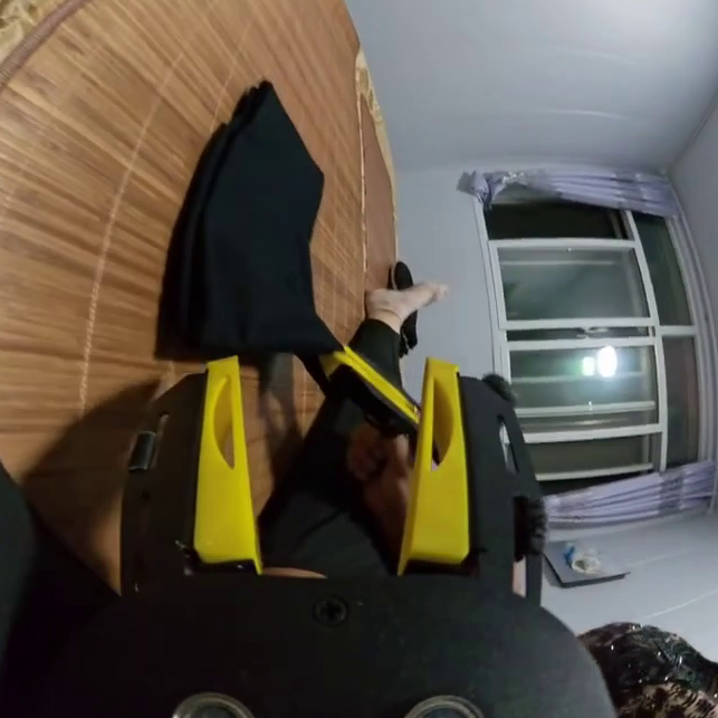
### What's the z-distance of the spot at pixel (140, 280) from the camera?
0.18 m

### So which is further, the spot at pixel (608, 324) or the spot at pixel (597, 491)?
the spot at pixel (608, 324)

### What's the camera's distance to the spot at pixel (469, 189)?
2.57 m

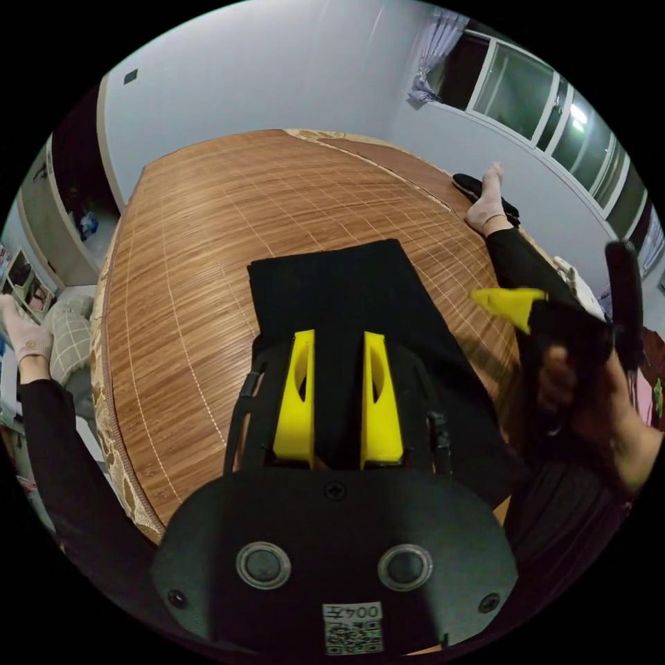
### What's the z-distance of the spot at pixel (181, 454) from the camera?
0.12 m

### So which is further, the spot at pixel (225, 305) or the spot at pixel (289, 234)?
the spot at pixel (289, 234)

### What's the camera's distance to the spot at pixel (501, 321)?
0.29 m

